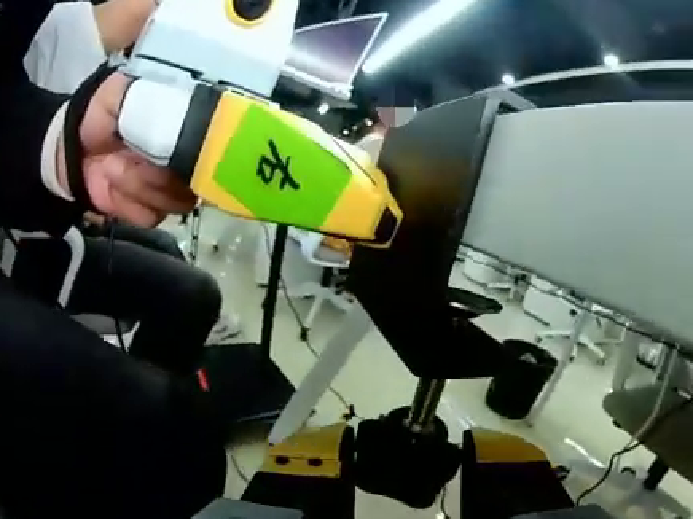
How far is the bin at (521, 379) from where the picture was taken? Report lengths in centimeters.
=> It's roughly 115.8 cm from the lens.
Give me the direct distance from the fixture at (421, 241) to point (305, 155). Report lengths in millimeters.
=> roughly 30 mm
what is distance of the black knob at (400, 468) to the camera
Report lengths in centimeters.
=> The depth is 9.0 cm.
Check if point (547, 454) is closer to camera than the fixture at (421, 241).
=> nope
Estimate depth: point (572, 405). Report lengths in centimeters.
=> It's 131.0 cm away.
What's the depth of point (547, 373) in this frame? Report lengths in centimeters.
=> Maybe 113.9 cm.
